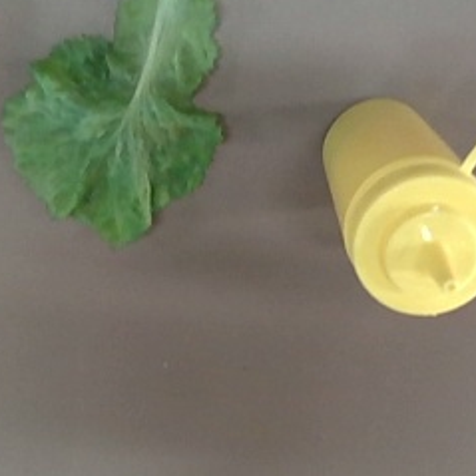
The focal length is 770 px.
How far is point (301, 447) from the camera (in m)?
0.551
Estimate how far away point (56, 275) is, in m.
0.504
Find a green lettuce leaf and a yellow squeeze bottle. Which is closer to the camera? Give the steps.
Green lettuce leaf: pixel (110, 138), depth: about 45.0 cm
Yellow squeeze bottle: pixel (423, 234), depth: about 30.3 cm
Comparison: 30.3 < 45.0
Closer to the camera: yellow squeeze bottle
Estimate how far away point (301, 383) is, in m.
0.530
